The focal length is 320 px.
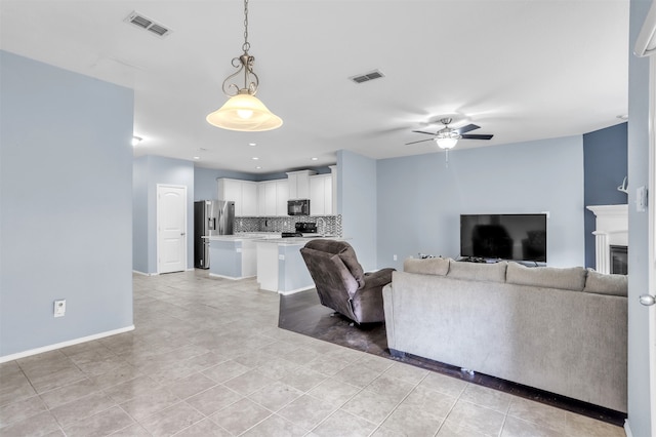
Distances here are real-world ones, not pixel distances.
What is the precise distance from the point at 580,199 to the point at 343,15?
527 cm

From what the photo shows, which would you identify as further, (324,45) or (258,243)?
(258,243)

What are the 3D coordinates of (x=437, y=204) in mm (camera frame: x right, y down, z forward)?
(2320, -294, 6844)

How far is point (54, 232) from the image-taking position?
3047mm

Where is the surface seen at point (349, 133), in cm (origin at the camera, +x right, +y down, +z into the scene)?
(35, -140, 531)

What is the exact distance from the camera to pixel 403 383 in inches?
97.3

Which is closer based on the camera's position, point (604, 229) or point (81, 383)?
point (81, 383)

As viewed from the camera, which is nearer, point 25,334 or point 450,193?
point 25,334

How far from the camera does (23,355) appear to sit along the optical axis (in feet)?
9.41

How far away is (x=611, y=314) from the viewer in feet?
6.60

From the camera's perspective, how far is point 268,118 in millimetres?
2057

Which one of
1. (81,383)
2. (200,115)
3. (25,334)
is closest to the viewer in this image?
(81,383)

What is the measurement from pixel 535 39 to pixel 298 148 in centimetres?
437

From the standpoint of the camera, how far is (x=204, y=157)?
7.21 metres

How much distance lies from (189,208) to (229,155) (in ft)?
5.98

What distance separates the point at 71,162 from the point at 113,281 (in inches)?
50.1

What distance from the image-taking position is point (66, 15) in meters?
2.27

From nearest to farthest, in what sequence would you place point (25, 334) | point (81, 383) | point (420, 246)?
point (81, 383), point (25, 334), point (420, 246)

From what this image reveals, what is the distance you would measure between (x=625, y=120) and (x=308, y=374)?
5.59 meters

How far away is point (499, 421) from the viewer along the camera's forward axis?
6.59 feet

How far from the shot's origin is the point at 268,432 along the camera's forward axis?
6.22 ft

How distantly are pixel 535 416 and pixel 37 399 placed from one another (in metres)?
3.33

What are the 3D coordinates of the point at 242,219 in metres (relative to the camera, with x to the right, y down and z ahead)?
(-2.57, 0.02, 9.69)
